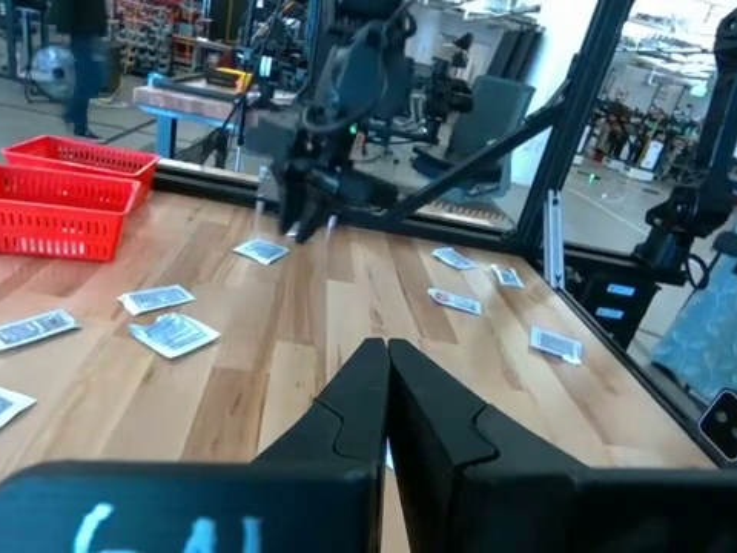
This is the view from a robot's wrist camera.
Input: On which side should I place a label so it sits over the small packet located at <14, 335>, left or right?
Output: left
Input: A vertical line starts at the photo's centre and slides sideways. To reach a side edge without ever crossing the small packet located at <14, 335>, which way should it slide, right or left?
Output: right
